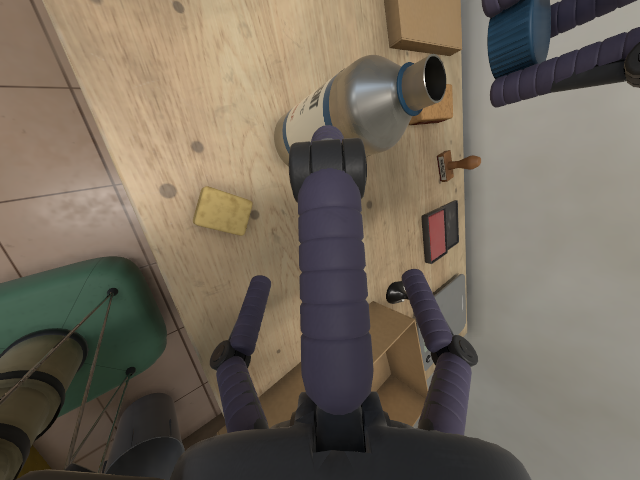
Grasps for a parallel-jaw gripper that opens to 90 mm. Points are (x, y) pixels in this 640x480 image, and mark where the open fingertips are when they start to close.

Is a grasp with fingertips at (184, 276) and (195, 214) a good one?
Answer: No

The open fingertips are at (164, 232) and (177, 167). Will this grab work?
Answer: No

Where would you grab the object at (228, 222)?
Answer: [[214, 240], [229, 184]]

